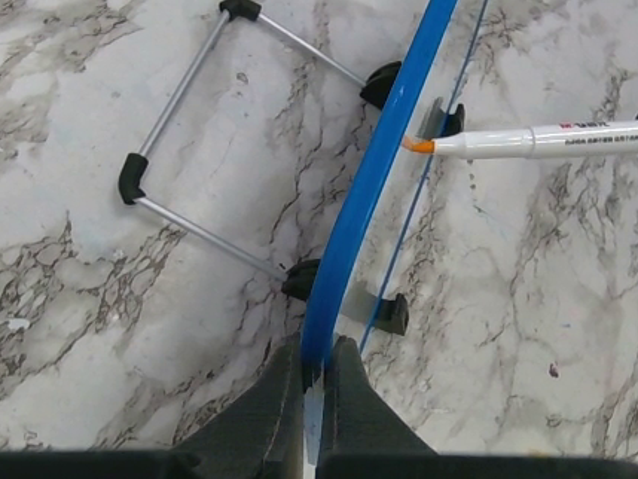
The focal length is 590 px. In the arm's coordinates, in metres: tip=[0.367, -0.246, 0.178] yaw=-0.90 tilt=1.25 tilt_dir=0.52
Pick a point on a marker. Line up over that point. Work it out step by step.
Marker: at (565, 140)
Where the gripper would land: (198, 416)
Error right in the image ≈ 0.064 m
Error up in the image ≈ 0.063 m
Image right, in the arm's axes = (cos(yaw), sin(yaw)) = (cos(-0.90), sin(-0.90)) = (0.622, -0.783)
Image up, in the arm's axes = (-sin(yaw), cos(yaw)) = (0.783, 0.622)
Move = error right × image right + error up × image up = 0.064 × (0.622, -0.783) + 0.063 × (0.783, 0.622) = (0.089, -0.011) m
Goal = tip + move = (0.367, -0.246) + (0.089, -0.011) = (0.456, -0.257) m
Length of the move = √(0.089² + (-0.011)²) = 0.090 m
Lined up already (within 0.02 m)? 0.090 ≥ 0.02, so no
